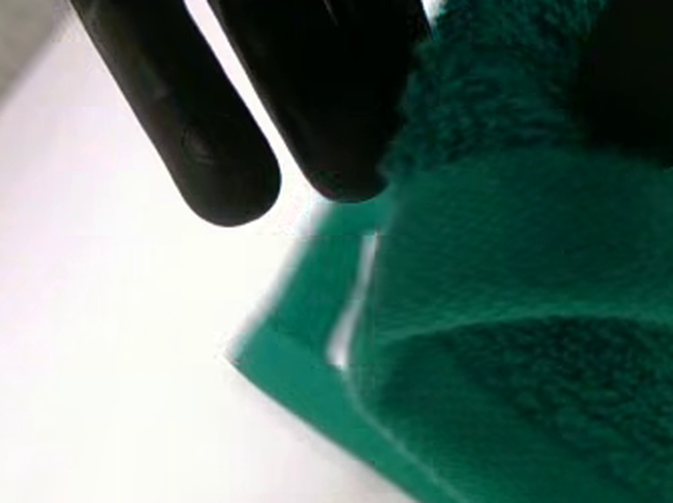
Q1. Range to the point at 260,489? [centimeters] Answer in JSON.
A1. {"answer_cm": 25.4}

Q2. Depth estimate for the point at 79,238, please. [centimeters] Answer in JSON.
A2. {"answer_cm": 43.4}

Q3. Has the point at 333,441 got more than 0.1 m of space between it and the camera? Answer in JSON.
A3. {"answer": true}

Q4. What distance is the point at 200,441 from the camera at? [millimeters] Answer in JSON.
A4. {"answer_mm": 283}

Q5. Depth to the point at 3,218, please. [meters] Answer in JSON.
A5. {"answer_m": 0.535}

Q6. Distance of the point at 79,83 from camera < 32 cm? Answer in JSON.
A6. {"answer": false}

